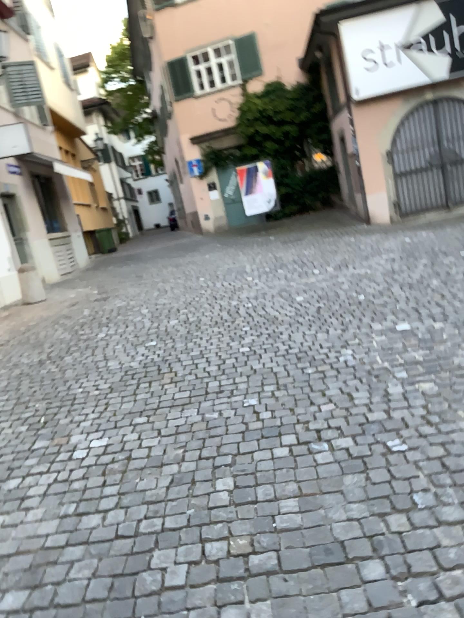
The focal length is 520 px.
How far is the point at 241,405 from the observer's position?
11.0 feet

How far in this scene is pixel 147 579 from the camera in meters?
1.95

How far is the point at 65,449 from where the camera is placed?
10.4ft

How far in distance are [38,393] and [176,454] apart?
1.88 meters

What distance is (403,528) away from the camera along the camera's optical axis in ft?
6.46

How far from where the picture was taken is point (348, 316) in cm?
486

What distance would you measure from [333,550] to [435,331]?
2587 millimetres

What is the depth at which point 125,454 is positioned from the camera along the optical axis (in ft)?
9.71

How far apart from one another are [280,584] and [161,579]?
451 mm

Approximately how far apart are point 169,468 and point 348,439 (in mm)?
939

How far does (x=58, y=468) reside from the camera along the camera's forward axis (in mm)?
2934

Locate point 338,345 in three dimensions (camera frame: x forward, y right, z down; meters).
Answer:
(4.14, 0.86, 0.34)

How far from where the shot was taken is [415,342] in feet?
12.8

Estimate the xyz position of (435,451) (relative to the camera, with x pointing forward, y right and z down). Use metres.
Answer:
(2.41, 0.95, 0.69)

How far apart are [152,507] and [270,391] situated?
1.31 meters

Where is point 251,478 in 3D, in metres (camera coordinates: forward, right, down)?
(2.49, 0.10, 0.84)

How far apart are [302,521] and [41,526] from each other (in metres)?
1.21

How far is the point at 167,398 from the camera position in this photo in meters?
3.69
